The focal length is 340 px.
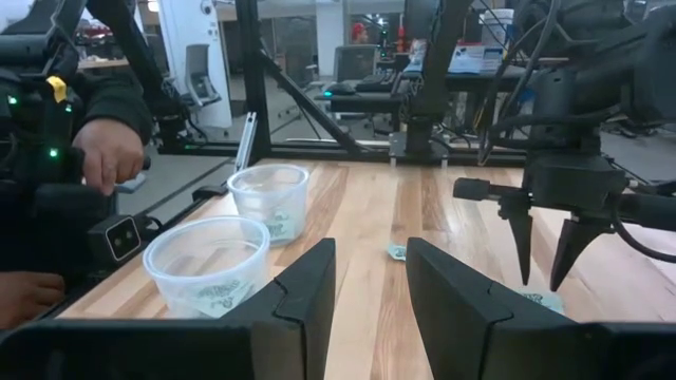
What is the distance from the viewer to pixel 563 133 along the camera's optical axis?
0.298 m

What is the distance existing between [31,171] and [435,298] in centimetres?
47.3

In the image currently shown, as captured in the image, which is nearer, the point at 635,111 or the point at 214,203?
the point at 635,111

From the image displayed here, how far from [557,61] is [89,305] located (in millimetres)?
514

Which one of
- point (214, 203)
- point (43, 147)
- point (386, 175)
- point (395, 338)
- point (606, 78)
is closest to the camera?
point (606, 78)

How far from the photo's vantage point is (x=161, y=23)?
3516 millimetres

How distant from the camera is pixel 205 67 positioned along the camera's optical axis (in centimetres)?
360.3

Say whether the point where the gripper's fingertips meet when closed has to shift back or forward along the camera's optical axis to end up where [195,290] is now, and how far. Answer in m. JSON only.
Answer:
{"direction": "forward", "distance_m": 0.153}

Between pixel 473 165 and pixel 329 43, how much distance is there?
139.29 inches

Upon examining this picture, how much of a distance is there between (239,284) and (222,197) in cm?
35.7

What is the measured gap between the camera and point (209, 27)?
3569mm

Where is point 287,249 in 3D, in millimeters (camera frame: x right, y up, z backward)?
(-66, -76, -447)

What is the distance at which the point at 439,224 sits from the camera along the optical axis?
0.499 metres

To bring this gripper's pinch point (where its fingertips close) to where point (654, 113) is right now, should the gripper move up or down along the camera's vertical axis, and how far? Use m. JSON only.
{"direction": "up", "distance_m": 0.071}

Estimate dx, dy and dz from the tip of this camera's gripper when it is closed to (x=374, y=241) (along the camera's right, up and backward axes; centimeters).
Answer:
(3.8, -4.8, -35.2)

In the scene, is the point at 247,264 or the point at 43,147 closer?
the point at 247,264

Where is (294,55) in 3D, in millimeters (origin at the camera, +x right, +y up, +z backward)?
(-508, 1559, -3915)

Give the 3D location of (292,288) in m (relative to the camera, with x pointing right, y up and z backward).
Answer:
(-0.010, -0.020, -0.071)

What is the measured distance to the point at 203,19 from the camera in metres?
3.535

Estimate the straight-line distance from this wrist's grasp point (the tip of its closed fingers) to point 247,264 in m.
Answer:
0.194

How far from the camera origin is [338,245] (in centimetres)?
45.2

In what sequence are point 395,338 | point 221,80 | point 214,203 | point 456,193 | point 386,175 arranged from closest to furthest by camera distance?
1. point 395,338
2. point 456,193
3. point 214,203
4. point 386,175
5. point 221,80

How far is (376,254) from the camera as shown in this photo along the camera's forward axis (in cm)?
43.1

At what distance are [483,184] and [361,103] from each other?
95.4 cm

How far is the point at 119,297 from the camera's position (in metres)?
0.367

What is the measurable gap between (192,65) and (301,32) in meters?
1.247

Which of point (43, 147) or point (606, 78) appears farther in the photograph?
point (43, 147)
